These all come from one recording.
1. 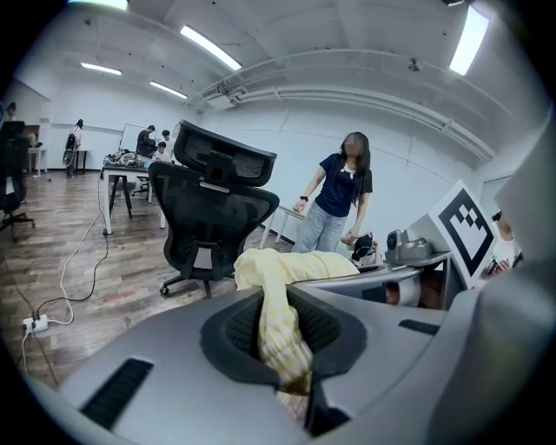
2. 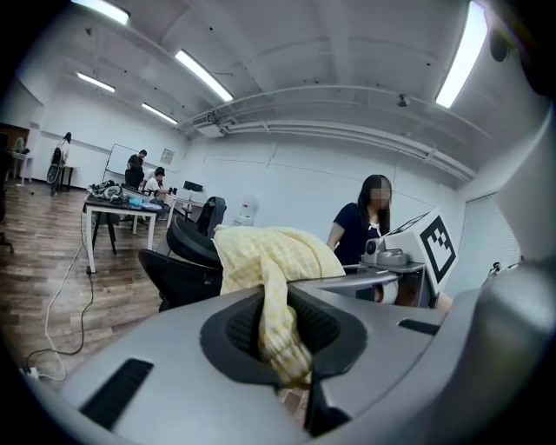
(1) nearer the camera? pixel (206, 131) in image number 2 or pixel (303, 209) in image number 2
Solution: Pixel (303, 209) in image number 2.
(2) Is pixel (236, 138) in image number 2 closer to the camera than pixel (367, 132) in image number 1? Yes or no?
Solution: No.
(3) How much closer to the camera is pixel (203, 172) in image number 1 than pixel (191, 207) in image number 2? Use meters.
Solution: 3.32 m.
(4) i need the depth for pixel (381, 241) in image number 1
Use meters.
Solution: 1.70 m.
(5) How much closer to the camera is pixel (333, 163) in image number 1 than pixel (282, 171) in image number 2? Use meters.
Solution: 1.50 m.
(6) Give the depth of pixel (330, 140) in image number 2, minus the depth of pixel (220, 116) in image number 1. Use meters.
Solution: -1.17 m.
